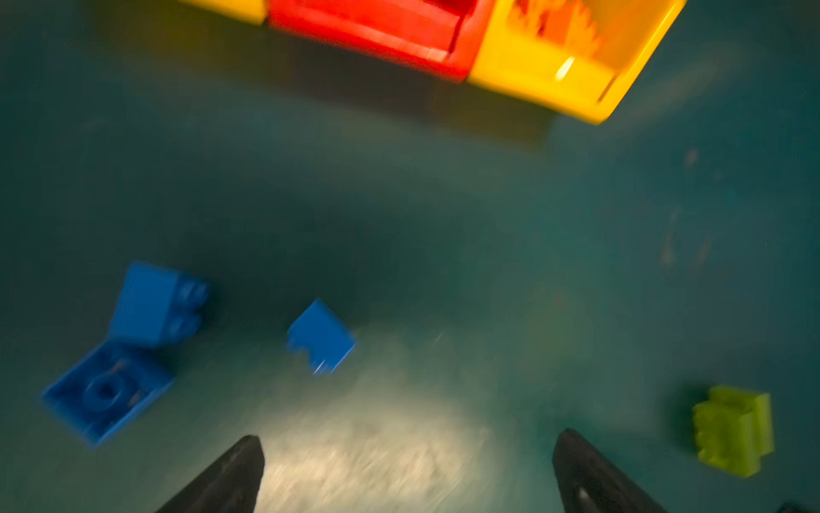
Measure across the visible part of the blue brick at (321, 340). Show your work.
Real span ≈ 3.1 cm
Edge pixels: (298, 317), (341, 361)
Apparent span = √((341 − 298)² + (361 − 317)²) = 62 px
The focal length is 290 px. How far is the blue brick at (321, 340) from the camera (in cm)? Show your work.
Depth = focal length × real span / apparent span = 290 × 3.1 / 62 = 14.5 cm
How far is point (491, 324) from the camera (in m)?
0.216
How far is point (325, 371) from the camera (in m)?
0.181
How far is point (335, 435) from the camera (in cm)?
18.0
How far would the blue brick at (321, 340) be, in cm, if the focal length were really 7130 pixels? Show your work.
Depth = focal length × real span / apparent span = 7130 × 3.1 / 62 = 356.5 cm
